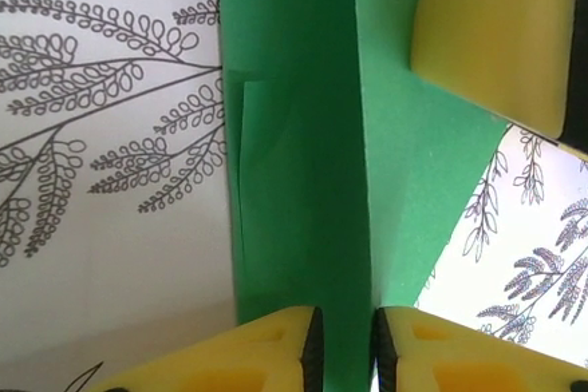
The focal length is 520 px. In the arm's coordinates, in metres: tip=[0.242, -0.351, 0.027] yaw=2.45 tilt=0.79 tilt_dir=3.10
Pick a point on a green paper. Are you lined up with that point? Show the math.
Green paper: pixel (334, 194)
Where the gripper would land if it went straight down: (328, 319)
Error right in the image ≈ 0.002 m
Error up in the image ≈ 0.024 m
Image right, in the arm's axes = (cos(yaw), sin(yaw)) = (cos(2.45), sin(2.45)) = (-0.770, 0.638)
Image up, in the arm's axes = (-sin(yaw), cos(yaw)) = (-0.638, -0.770)
Move = error right · image right + error up · image up = 0.002 · (-0.770, 0.638) + 0.024 · (-0.638, -0.770) = (-0.017, -0.017) m
Target = tip + move = (0.242, -0.351) + (-0.017, -0.017) = (0.225, -0.368) m
Distance to move = √((-0.017)² + (-0.017)²) = 0.024 m
Lined up (within 0.02 m)? 0.024 ≥ 0.02, so no
